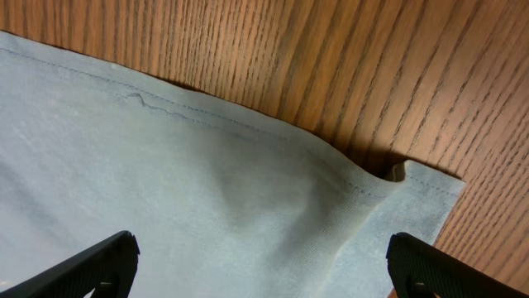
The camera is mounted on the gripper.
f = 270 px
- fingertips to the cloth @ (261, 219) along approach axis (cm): 6
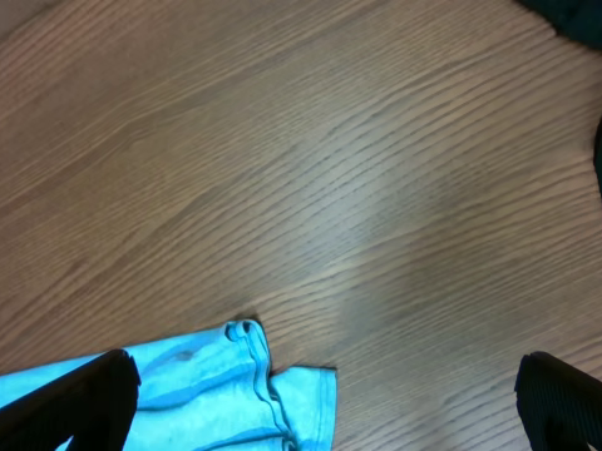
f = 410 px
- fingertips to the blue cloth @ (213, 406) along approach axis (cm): 22
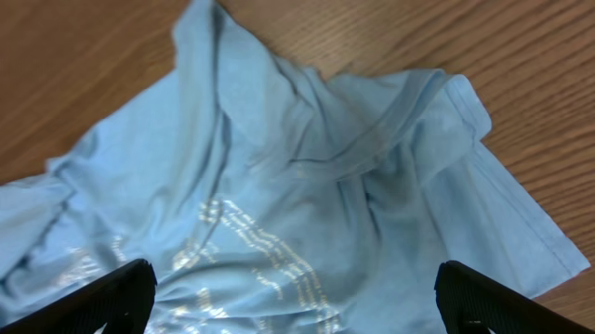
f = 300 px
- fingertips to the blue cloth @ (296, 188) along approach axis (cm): 15
